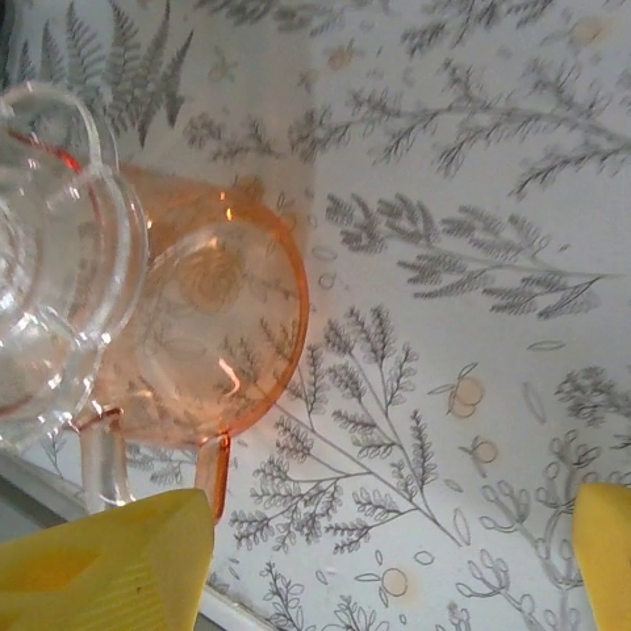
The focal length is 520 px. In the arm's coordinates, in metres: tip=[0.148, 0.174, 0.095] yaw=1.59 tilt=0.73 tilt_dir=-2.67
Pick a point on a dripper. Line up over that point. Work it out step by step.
Dripper: at (28, 251)
Going straight down, the gripper lands at: (482, 468)
Error right in the picture ≈ -0.088 m
Error up in the picture ≈ 0.058 m
Picture right, in the arm's axes = (cos(yaw), sin(yaw)) = (cos(1.59), sin(1.59)) = (-0.019, 1.000)
Picture up, in the arm's axes = (-sin(yaw), cos(yaw)) = (-1.000, -0.019)
Move = error right × picture right + error up × picture up = -0.088 × (-0.019, 1.000) + 0.058 × (-1.000, -0.019) = (-0.056, -0.089) m
Goal = tip + move = (0.148, 0.174) + (-0.056, -0.089) = (0.092, 0.085) m
Distance to move = √((-0.056)² + (-0.089)²) = 0.105 m
Lined up already (within 0.02 m)? 0.105 ≥ 0.02, so no
